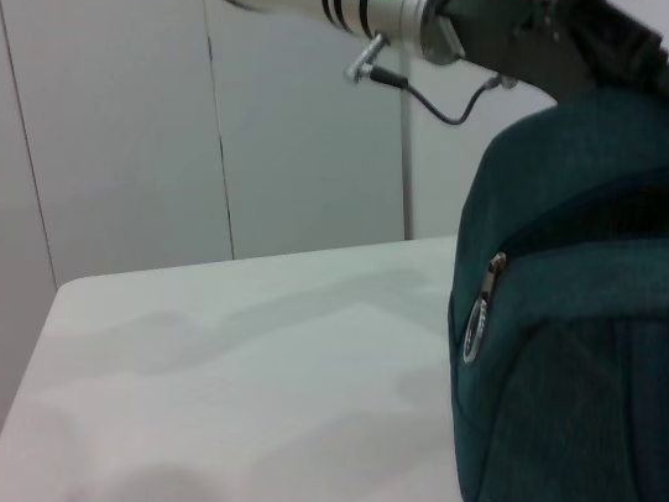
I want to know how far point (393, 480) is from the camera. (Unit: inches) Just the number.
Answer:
17.1
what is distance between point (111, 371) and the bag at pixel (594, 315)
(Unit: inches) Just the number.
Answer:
15.2
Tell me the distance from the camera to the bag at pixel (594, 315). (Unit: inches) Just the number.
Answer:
11.4
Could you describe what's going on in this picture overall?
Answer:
A dark teal backpack with a metal zipper pull stands at the right, next to an empty white table. Part of a robot arm with a short cable reaches in from above. Behind the table are plain, pale wall panels.
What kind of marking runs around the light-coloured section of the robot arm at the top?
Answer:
Dark bands
